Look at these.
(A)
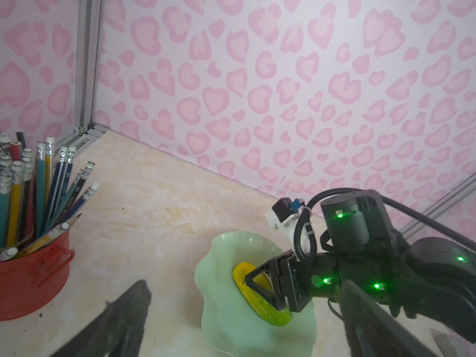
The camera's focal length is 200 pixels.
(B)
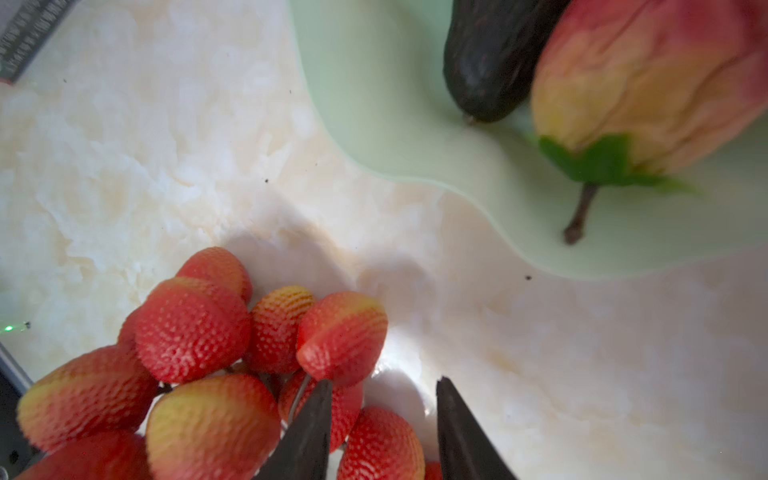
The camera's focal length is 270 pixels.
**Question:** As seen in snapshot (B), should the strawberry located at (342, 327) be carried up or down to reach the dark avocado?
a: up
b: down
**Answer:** a

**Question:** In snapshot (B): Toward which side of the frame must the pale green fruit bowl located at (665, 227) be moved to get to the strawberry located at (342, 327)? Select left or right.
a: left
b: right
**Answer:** a

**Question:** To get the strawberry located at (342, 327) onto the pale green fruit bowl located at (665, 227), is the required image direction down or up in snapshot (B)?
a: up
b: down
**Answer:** a

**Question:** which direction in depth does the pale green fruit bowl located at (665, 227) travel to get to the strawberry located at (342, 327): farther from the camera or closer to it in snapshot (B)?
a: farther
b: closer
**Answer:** a

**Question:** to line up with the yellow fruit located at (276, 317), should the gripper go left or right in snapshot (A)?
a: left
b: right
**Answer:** b

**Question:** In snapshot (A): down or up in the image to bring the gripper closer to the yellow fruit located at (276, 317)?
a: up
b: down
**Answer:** b

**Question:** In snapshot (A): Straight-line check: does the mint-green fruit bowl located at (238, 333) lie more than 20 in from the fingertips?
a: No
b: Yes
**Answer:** a

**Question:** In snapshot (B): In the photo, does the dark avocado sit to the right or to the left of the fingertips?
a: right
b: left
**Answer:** a

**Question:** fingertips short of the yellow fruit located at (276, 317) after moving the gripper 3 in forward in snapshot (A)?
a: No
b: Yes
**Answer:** b

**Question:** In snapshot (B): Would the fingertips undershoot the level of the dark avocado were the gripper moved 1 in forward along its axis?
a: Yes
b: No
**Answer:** a

